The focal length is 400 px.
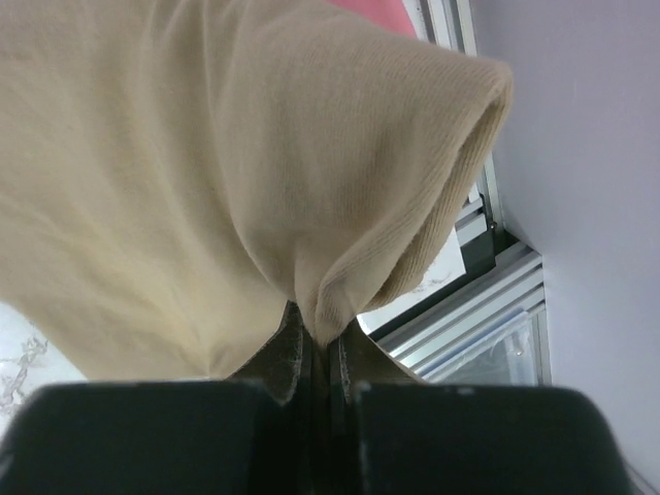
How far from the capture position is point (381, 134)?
0.345 feet

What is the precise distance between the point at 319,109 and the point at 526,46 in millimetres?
209

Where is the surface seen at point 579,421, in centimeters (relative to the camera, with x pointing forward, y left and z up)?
(3.2, -2.0, -1.4)

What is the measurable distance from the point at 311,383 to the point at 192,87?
0.138m

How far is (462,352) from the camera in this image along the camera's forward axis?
424mm

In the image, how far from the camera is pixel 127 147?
7.38 inches

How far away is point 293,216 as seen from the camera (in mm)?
129

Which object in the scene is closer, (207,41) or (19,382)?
(207,41)

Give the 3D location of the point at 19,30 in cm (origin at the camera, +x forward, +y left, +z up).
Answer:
(16.5, 12.8, 9.0)

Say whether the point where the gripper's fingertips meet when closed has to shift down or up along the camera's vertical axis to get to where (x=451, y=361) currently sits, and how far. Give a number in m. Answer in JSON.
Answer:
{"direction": "down", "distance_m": 0.099}

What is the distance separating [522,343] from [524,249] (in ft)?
0.421

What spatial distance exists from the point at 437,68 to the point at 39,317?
22.2cm

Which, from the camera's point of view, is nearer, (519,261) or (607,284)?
(607,284)

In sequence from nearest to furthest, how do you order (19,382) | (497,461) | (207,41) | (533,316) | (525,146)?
1. (497,461)
2. (207,41)
3. (19,382)
4. (525,146)
5. (533,316)

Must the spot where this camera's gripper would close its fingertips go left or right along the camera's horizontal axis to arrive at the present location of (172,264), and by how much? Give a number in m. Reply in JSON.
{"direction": "left", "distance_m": 0.076}

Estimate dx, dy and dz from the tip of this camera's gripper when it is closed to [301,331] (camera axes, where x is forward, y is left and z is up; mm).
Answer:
(-42, 5, -1)

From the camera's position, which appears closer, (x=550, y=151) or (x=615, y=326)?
(x=550, y=151)

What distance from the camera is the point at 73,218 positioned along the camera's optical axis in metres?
0.199

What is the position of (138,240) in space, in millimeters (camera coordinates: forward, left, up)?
(202, 95, 4)

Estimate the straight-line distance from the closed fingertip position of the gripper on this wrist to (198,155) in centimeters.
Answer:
8.5

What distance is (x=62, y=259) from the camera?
20.2cm

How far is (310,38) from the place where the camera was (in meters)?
0.115

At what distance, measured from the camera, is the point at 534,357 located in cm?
48.8

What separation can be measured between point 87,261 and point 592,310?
402 mm

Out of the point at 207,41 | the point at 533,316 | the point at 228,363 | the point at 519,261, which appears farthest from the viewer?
the point at 533,316

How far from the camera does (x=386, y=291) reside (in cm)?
12.2

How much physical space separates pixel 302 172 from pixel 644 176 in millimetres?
226
